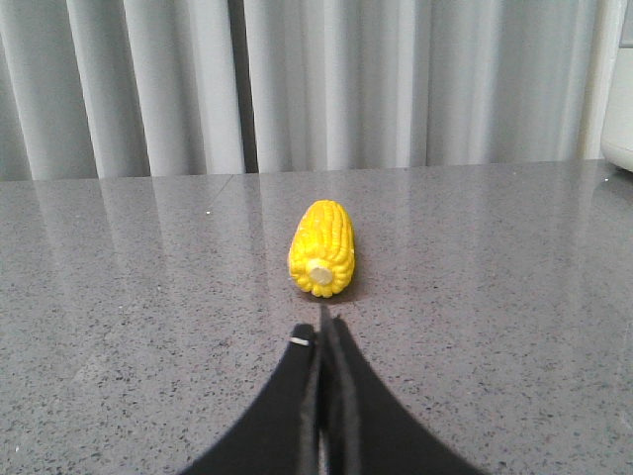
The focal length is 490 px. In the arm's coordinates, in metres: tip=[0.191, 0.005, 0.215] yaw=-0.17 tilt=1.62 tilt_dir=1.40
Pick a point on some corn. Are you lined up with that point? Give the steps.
Corn: at (323, 248)
Where the gripper would land, going straight down: below the image
Error right in the image ≈ -0.002 m
Error up in the image ≈ 0.231 m
Image right, in the arm's axes = (cos(yaw), sin(yaw)) = (cos(-0.17), sin(-0.17)) = (0.986, -0.169)
Image up, in the arm's axes = (-sin(yaw), cos(yaw)) = (0.169, 0.986)
Move = error right × image right + error up × image up = -0.002 × (0.986, -0.169) + 0.231 × (0.169, 0.986) = (0.037, 0.228) m
Target = tip + move = (0.191, 0.005) + (0.037, 0.228) = (0.228, 0.233) m
Distance to move = √(0.037² + 0.228²) = 0.231 m
Lined up (within 0.02 m)? 0.231 ≥ 0.02, so no
